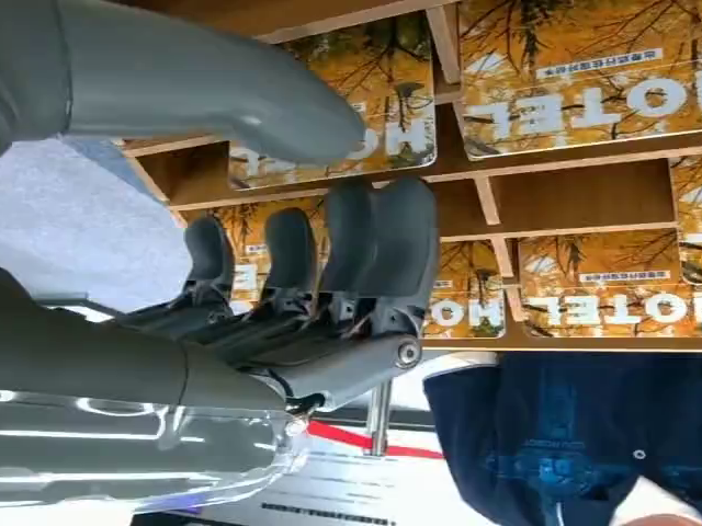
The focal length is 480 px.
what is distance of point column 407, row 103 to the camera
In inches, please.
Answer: 4.6 inches
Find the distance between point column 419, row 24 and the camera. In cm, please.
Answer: 12.2 centimetres
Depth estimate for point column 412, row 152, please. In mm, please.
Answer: 115 millimetres
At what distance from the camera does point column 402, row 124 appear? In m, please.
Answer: 0.117 metres
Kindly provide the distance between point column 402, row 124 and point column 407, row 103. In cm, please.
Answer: 0.6 centimetres
